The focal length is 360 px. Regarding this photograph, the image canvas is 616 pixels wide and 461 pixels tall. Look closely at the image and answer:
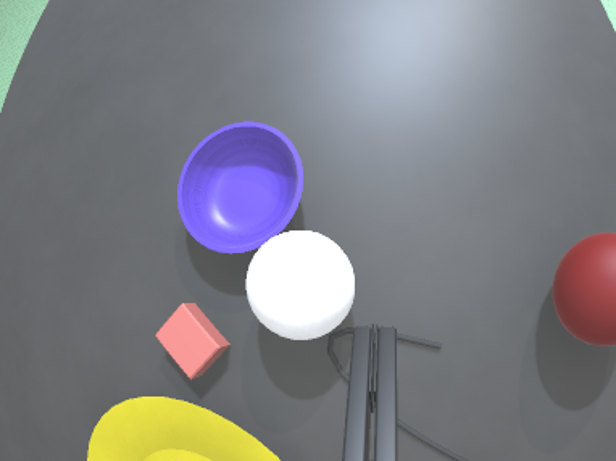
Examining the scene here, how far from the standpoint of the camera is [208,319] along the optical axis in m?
0.222

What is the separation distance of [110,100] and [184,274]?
0.174m

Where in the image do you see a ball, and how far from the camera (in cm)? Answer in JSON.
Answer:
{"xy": [300, 284], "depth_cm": 16.0}

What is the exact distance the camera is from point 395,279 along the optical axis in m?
0.207

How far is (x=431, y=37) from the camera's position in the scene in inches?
9.22

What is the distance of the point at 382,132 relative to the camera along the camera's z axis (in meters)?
0.225

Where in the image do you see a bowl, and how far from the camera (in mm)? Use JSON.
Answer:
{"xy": [241, 187], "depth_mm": 231}

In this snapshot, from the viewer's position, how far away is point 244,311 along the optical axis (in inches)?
8.65

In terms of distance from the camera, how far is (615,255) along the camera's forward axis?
0.131 metres

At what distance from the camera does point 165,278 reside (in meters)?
0.234

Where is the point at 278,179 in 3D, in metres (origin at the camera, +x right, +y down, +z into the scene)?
(-0.019, -0.032, 0.227)

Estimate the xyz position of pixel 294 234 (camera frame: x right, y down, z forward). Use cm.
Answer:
(-0.7, 0.2, 17.7)

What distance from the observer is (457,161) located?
0.213 meters

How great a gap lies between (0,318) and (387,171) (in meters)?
0.379

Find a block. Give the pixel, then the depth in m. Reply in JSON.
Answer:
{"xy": [192, 340], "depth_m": 0.204}
